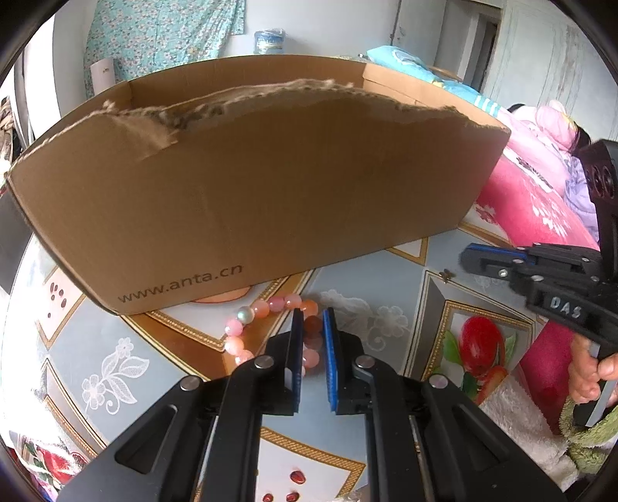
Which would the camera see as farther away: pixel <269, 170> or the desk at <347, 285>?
desk at <347, 285>

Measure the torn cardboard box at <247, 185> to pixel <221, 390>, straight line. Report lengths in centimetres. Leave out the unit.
7.7

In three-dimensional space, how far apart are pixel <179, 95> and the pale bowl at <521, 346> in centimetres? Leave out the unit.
pale bowl not found

